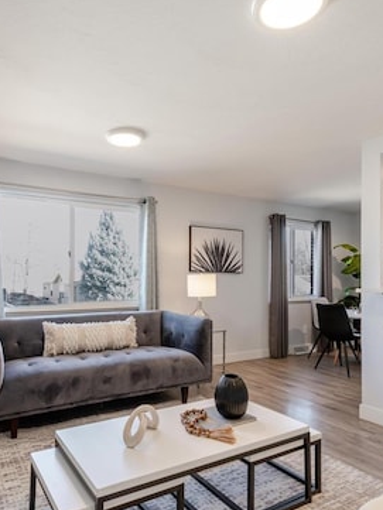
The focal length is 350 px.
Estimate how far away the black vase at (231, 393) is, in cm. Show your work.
Edge pixels: (231, 372), (231, 420)
Physical size ≈ 25.7 cm
Size in pixels = 420 − 372 = 48 px
Depth = focal length × physical size ÷ size in pixels = 350 × 25.7 ÷ 48 = 187.4 cm
